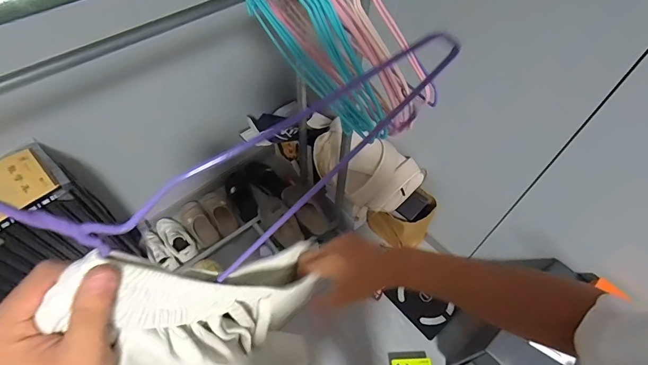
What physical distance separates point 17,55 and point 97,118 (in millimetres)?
377

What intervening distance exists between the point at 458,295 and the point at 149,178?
172.2cm

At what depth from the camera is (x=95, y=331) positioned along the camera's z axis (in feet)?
0.73

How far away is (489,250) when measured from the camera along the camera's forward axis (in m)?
1.40

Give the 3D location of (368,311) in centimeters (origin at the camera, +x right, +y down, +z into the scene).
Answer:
(19.3, 56.0, 155.6)

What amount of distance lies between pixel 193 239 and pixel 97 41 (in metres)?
0.92

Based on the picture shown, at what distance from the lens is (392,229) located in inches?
62.66

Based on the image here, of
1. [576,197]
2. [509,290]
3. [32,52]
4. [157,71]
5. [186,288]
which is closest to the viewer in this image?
[186,288]

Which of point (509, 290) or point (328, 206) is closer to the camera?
point (509, 290)

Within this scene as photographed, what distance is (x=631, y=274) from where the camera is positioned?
40.89 inches

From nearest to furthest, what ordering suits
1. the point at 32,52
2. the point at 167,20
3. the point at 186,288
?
1. the point at 186,288
2. the point at 32,52
3. the point at 167,20

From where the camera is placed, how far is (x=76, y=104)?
151.4cm

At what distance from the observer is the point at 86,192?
1218 mm

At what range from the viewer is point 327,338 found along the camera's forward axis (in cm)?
149.6

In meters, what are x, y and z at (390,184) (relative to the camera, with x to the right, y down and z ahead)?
(0.269, 0.010, 1.442)

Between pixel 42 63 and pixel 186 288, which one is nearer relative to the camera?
pixel 186 288

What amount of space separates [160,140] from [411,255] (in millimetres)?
1628

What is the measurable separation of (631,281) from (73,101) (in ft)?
6.92

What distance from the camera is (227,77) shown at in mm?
1756

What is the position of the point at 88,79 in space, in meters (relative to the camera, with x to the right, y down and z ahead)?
(-0.994, -0.435, 1.506)

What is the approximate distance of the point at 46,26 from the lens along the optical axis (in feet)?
4.19

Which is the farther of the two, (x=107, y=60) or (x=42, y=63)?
(x=107, y=60)

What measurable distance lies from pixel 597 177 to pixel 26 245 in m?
1.58
